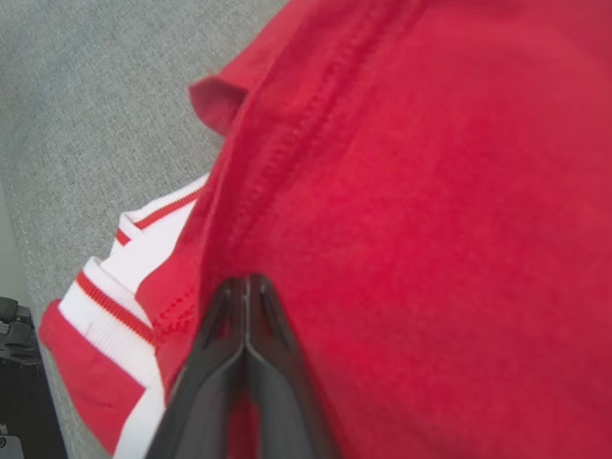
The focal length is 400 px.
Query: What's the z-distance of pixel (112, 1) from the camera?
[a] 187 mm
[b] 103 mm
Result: a
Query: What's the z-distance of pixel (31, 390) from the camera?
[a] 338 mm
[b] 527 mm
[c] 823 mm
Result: a
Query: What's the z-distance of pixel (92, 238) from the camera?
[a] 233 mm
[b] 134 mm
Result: b
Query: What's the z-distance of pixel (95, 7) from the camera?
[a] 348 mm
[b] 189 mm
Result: b
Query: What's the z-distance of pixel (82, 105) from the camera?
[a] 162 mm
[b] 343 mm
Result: a
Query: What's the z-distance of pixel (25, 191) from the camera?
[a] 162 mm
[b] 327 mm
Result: a
